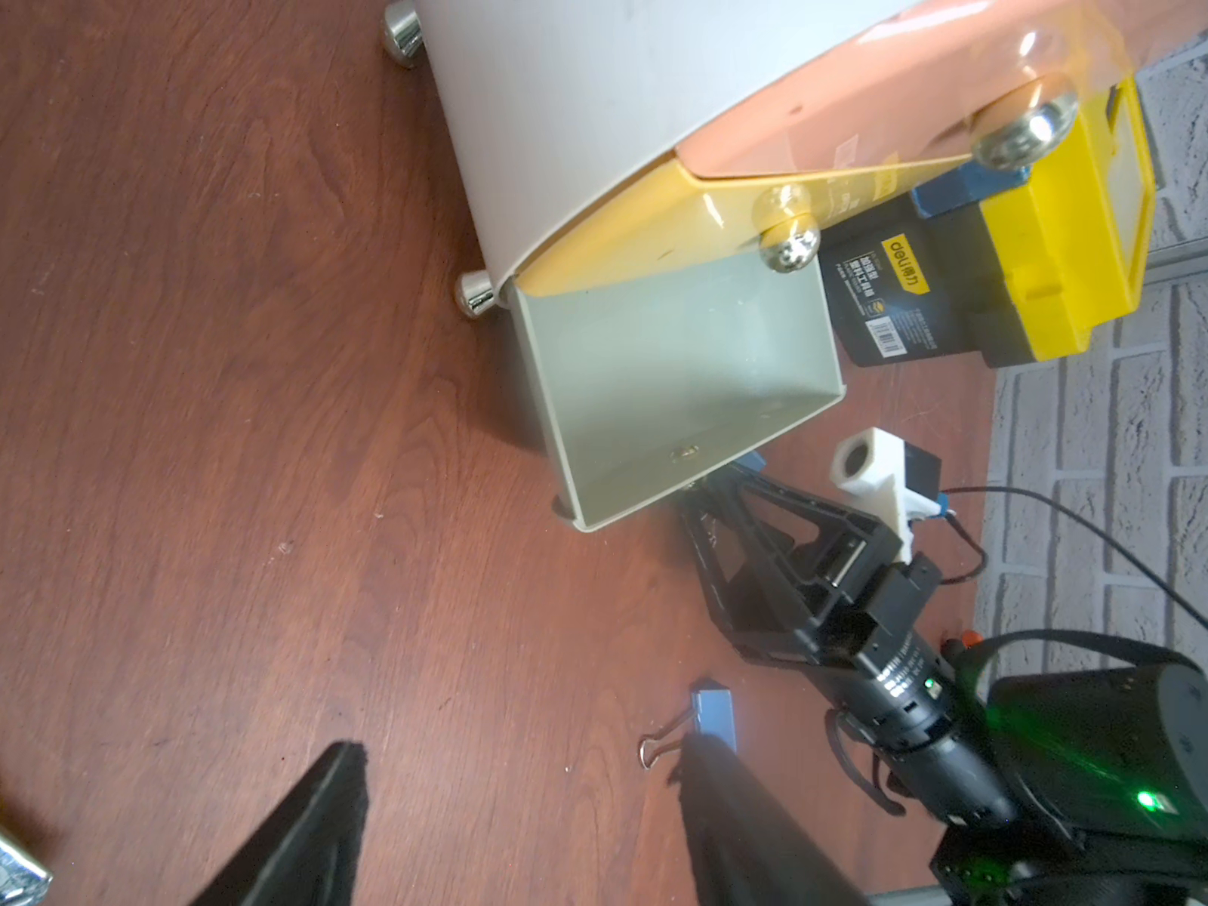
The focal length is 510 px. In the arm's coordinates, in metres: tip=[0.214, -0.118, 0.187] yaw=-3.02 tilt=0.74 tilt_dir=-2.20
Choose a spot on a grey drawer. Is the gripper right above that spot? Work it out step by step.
Grey drawer: at (677, 377)
Going straight down, the gripper lands at: (335, 593)
Gap right in the picture ≈ 0.194 m
Gap up in the picture ≈ 0.112 m
Picture right, in the arm's axes = (cos(yaw), sin(yaw)) = (cos(-3.02), sin(-3.02)) = (-0.993, -0.121)
Picture up, in the arm's axes = (-sin(yaw), cos(yaw)) = (0.121, -0.993)
Move = gap right × picture right + gap up × picture up = 0.194 × (-0.993, -0.121) + 0.112 × (0.121, -0.993) = (-0.179, -0.135) m
Target = tip + move = (0.214, -0.118) + (-0.179, -0.135) = (0.035, -0.253) m
Length of the move = √((-0.179)² + (-0.135)²) = 0.224 m
Lined up (within 0.02 m)? 0.224 ≥ 0.02, so no
